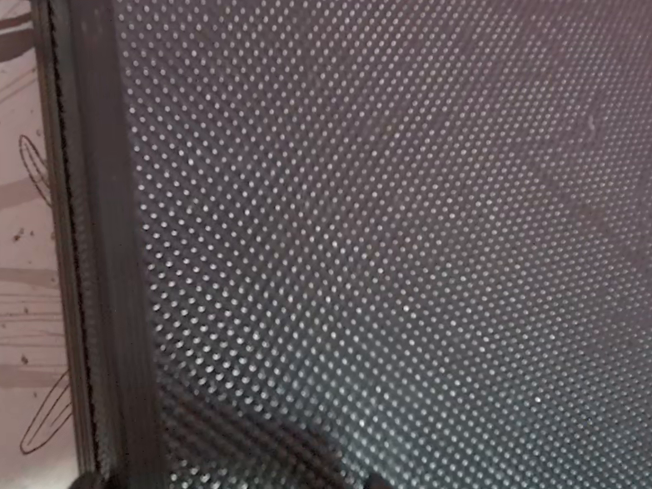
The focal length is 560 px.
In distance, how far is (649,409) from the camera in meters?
0.146

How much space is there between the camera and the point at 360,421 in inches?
4.14

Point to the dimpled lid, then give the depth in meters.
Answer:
(497,131), 0.131 meters

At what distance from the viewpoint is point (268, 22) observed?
0.335 ft

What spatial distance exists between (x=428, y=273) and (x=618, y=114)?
7.4 centimetres

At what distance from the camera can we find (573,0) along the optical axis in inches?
5.86

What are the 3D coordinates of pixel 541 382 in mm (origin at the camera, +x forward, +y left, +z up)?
(129, -43, -26)

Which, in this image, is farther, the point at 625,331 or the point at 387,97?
the point at 625,331

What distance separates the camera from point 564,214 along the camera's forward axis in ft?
0.457

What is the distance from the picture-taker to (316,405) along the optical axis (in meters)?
0.101

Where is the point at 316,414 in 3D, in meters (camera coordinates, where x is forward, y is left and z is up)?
(0.101, 0.003, -0.027)

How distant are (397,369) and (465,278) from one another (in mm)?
24

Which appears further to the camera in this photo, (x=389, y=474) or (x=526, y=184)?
(x=526, y=184)

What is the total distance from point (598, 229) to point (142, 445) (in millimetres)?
113

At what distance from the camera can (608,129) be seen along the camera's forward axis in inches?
5.92

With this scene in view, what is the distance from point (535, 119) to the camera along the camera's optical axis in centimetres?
13.8
